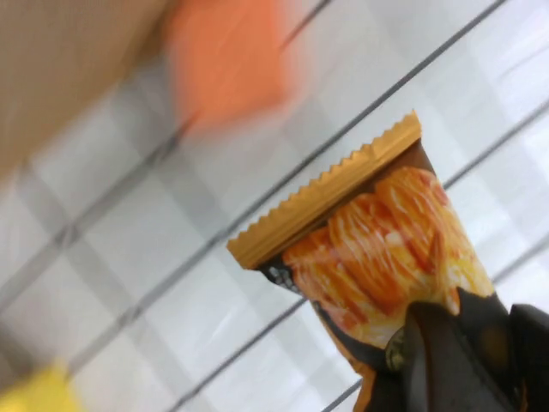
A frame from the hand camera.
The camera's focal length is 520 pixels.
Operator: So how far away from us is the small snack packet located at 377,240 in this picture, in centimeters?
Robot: About 10.8 cm.
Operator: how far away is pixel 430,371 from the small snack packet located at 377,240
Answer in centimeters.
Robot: About 3.0 cm.
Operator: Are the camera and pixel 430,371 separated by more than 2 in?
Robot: Yes.
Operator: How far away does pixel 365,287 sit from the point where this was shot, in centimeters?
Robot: About 10.9 cm.
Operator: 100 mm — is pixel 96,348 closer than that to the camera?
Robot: No.
